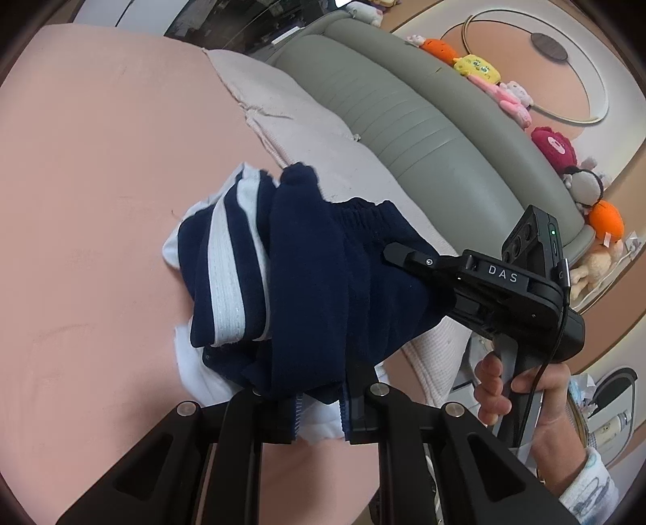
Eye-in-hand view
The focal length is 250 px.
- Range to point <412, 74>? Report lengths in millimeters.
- Its depth is about 618 mm.
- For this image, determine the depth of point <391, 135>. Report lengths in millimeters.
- Depth: 645 mm.
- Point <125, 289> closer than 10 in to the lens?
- yes
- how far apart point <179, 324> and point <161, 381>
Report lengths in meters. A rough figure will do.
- They're about 0.04 m apart.
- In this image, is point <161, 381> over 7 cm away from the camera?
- yes
